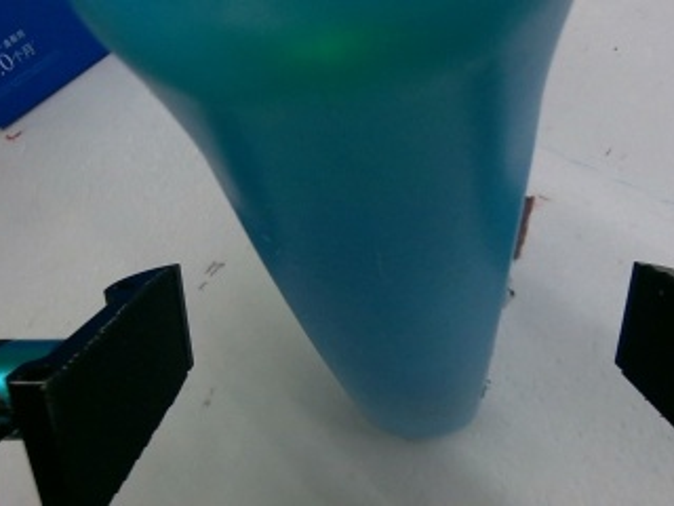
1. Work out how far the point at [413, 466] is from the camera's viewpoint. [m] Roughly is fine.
0.16 m.
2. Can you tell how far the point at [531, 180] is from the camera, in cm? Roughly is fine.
20 cm.
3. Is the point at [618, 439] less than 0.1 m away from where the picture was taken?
No.
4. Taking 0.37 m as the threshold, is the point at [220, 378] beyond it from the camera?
No.
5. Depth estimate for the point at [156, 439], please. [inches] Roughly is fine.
7 in.
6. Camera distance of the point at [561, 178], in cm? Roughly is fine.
20 cm.
